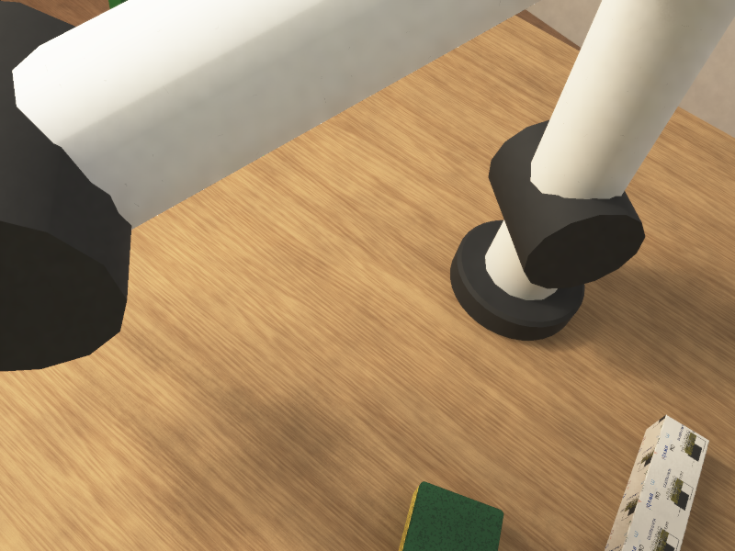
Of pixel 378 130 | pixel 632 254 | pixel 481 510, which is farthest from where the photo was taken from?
pixel 378 130

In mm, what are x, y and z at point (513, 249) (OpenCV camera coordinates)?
(142, -25, 612)

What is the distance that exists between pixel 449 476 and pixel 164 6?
45.0cm

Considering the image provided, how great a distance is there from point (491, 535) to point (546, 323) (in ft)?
0.731

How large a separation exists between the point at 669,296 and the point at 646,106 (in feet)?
1.166

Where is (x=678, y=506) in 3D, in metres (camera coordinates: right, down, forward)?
(0.267, 0.199, 0.541)

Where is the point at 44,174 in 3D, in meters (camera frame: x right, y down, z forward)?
(-0.116, -0.036, 0.226)

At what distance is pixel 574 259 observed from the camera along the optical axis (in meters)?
0.567

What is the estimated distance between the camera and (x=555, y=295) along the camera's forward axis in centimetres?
66.1

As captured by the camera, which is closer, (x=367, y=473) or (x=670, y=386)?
(x=367, y=473)

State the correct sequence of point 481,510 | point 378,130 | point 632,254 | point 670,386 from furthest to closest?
point 378,130 > point 670,386 > point 632,254 > point 481,510

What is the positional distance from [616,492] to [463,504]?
0.162 m

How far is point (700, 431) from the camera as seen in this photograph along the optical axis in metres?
0.634

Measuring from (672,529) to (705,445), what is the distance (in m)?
0.096

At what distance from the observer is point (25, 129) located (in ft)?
0.760

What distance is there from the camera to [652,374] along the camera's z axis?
0.666 metres

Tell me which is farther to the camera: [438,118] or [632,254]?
[438,118]

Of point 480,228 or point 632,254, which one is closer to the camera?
point 632,254

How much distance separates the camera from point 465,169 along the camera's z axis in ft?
2.641

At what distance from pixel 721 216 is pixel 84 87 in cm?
83.3

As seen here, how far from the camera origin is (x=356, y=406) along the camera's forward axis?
1.919 feet

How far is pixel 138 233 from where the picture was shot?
0.658m

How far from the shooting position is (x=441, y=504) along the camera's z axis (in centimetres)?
51.5
